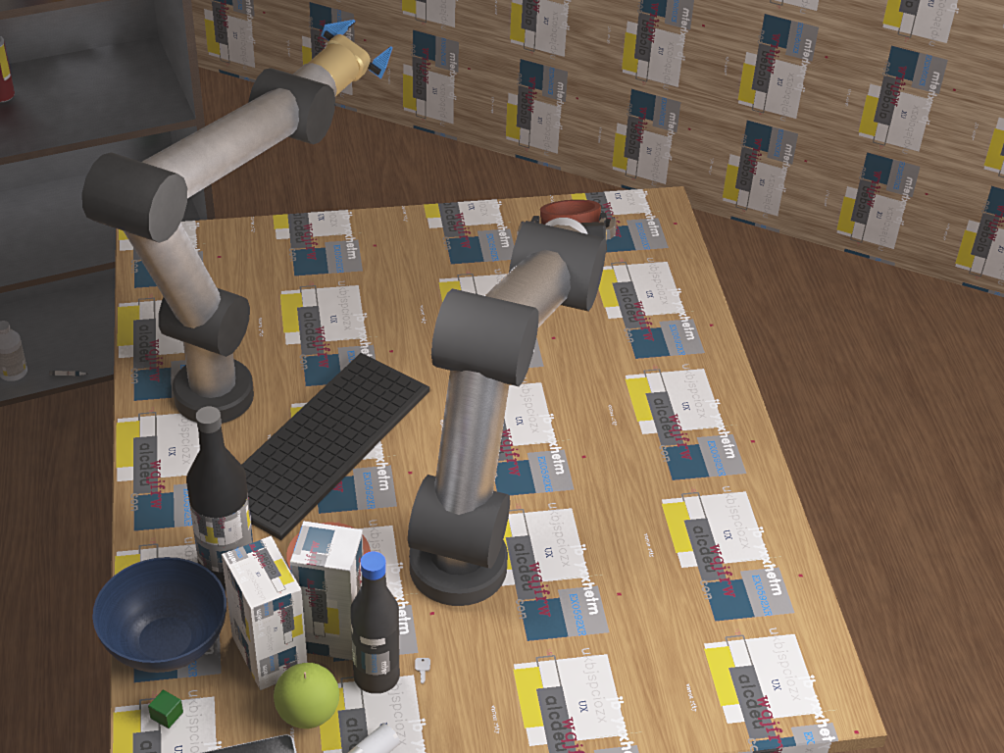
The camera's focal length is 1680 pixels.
distance camera the keyboard at <326, 441>
Measure in cm. Return JSON.
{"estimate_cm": 245}
Could you check which is nearer to the camera, the key at <423, 667> or the spot at <80, 598>? Return JSON.
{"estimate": "key at <423, 667>"}
Estimate how far from the lens the spot at <507, 370> is. Measure in cm. Return JSON.
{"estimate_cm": 208}
Assess if the spot at <872, 227> is at a larger distance from the camera than the cube at <166, 709>. Return JSON.
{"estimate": true}
At what distance from the camera does the spot at <280, 462> appear? Measure in cm. Return JSON.
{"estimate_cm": 242}
